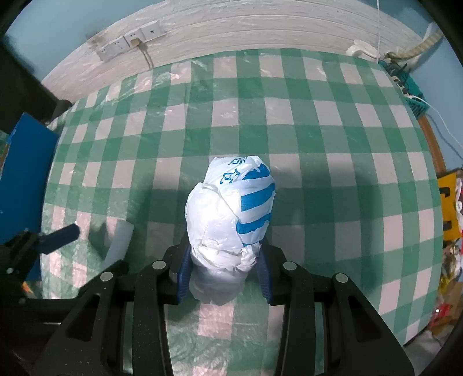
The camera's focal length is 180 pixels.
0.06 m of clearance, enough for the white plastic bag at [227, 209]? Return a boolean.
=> true
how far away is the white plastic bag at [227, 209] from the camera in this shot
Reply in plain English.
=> The white plastic bag at [227, 209] has a depth from the camera of 8.2 cm.
